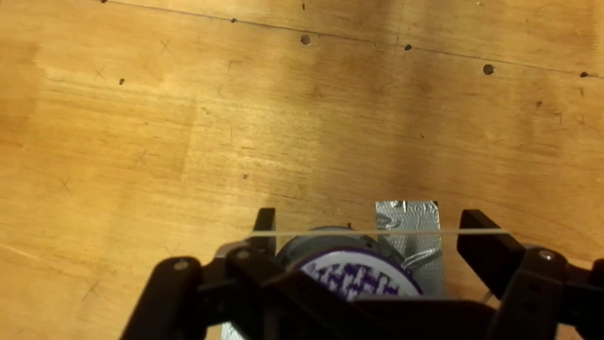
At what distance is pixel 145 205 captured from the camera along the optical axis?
28.2 centimetres

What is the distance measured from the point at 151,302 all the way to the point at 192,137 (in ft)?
0.717

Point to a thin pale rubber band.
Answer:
[354,233]

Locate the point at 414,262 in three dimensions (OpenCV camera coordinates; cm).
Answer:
(8.4, 6.9, 26.3)

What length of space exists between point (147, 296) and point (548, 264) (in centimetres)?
12.1

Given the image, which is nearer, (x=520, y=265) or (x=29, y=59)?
(x=520, y=265)

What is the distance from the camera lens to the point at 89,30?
31.9 centimetres

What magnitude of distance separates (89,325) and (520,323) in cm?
29.5

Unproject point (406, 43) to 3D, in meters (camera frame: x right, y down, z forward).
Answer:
(0.089, -0.112, 0.302)

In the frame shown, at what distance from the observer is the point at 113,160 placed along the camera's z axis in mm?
291

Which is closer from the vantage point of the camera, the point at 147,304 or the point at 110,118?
the point at 147,304

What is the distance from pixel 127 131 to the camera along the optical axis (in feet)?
0.972

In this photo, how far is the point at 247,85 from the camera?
0.986 ft

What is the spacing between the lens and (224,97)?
299mm

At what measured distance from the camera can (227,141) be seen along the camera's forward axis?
0.291m

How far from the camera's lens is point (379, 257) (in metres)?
0.153

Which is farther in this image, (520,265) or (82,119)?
(82,119)

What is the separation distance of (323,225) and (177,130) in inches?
5.80
